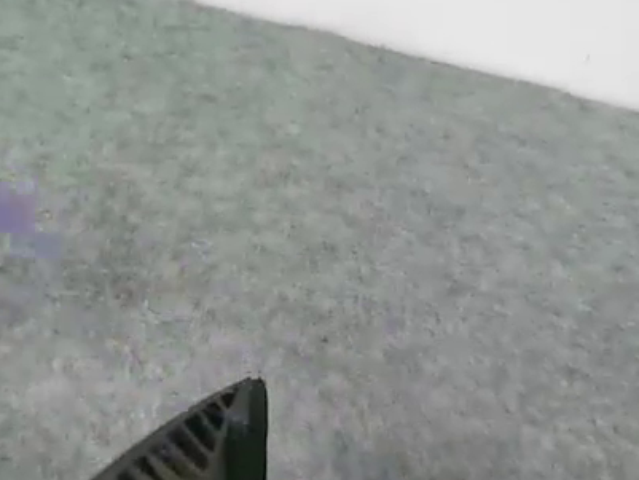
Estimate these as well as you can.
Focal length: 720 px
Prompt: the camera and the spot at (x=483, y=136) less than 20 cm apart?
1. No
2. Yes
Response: 1.

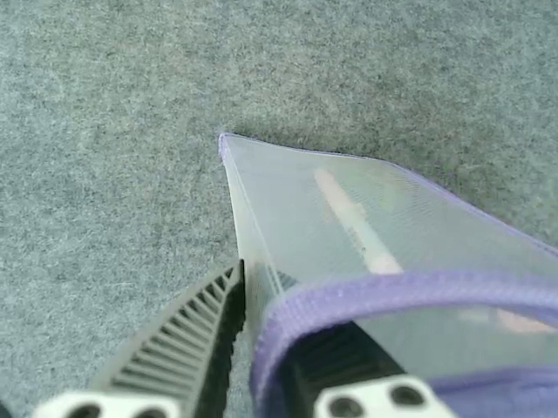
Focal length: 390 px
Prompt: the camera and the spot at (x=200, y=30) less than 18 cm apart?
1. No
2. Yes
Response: 1.

